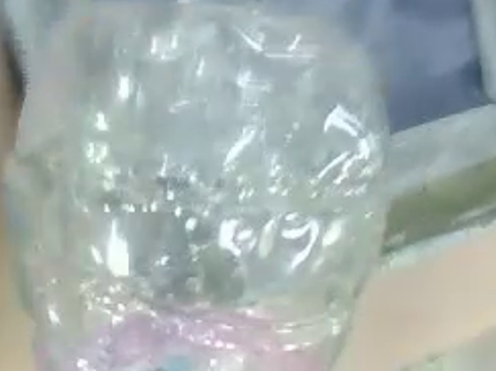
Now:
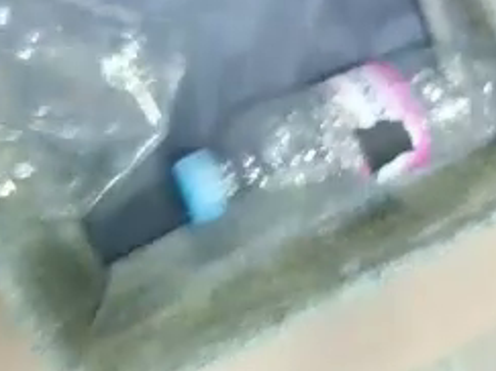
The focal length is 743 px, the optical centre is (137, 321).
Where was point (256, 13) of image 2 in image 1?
out of view
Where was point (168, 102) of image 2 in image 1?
hidden
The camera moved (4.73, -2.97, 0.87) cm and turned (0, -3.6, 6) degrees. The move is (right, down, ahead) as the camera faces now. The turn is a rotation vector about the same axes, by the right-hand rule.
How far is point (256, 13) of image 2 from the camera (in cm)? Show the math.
In image 1: out of view, so can't triangulate
Depth ≈ 33.7 cm
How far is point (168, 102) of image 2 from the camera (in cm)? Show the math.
In image 1: hidden, so can't triangulate
Depth ≈ 34.6 cm
